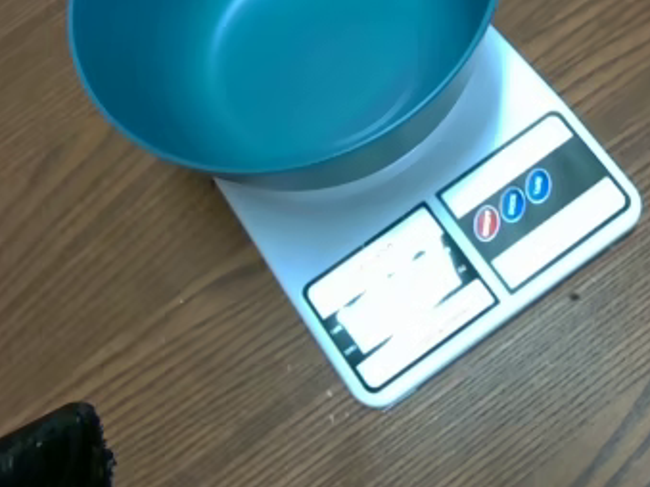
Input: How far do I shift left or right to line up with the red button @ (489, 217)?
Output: Right by 3 cm
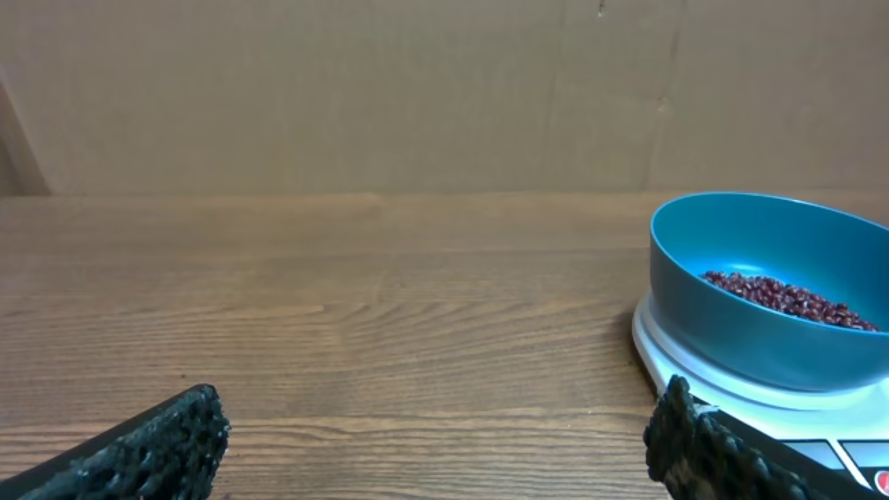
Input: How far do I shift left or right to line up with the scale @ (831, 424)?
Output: Right by 23 cm
